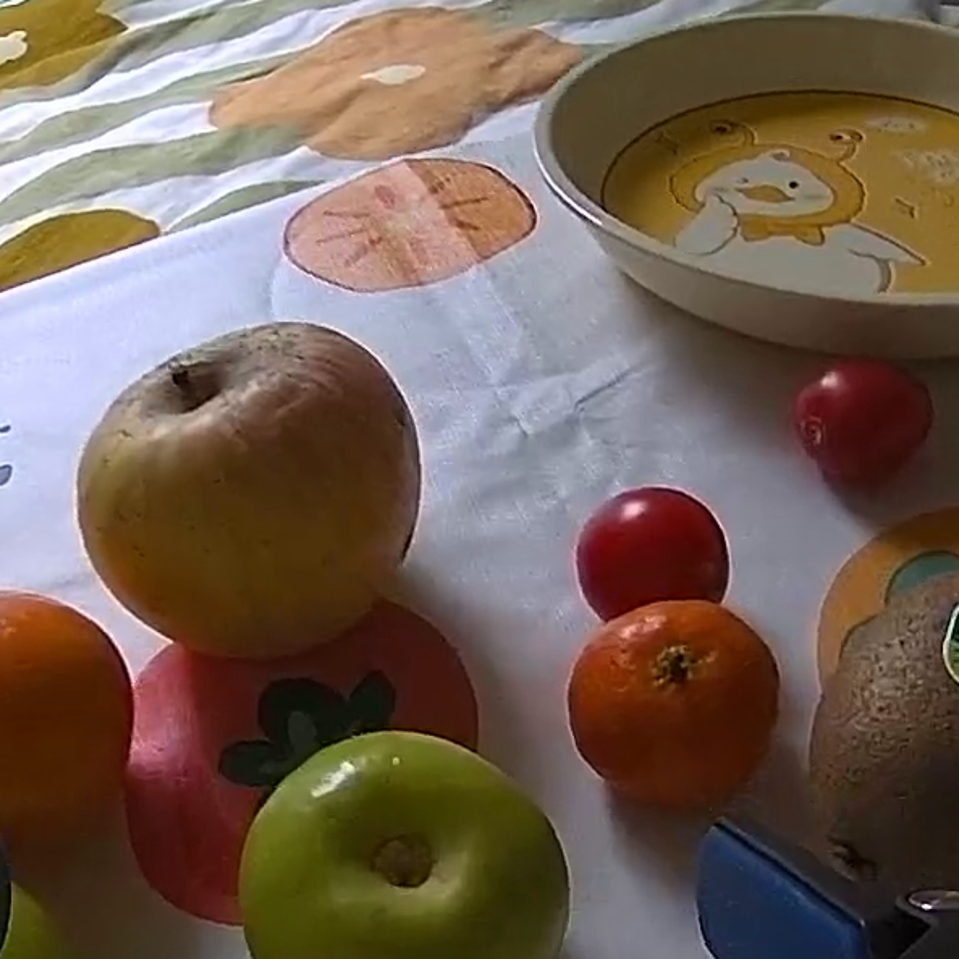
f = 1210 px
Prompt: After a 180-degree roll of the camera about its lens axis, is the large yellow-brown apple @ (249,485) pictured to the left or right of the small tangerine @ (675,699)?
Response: right

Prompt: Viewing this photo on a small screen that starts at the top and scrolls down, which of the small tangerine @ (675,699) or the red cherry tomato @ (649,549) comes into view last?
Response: the small tangerine

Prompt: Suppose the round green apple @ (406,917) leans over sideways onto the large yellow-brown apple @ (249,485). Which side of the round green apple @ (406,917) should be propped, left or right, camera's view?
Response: left

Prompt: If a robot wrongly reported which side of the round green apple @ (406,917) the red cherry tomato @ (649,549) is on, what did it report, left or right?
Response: left

